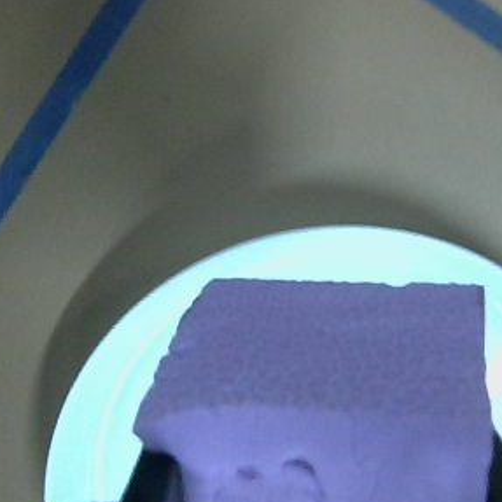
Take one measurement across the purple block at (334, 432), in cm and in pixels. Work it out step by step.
Physical size ≈ 5.8 cm
Edges: (137, 432), (490, 432)
Apparent size = 490 - 137 = 353 px
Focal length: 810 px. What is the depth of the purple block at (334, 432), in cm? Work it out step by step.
Distance = focal length * physical size / apparent size = 810 * 5.8 / 353 = 13.3 cm
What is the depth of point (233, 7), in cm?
25.2
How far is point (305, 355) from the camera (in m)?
0.147
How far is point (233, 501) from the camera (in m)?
0.134
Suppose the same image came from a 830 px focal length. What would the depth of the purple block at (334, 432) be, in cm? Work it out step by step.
Distance = focal length * physical size / apparent size = 830 * 5.8 / 353 = 13.6 cm
